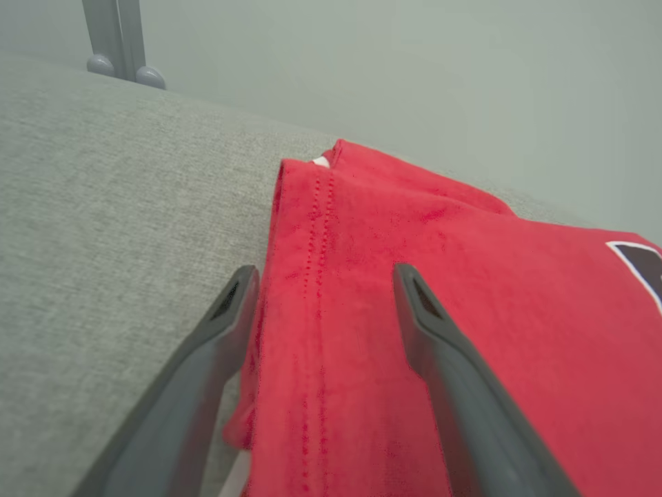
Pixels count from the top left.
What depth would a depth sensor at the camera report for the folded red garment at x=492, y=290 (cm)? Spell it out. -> Twelve centimetres.
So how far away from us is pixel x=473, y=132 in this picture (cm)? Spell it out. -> Fifty centimetres.
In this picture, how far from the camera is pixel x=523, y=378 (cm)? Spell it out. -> Eleven centimetres.
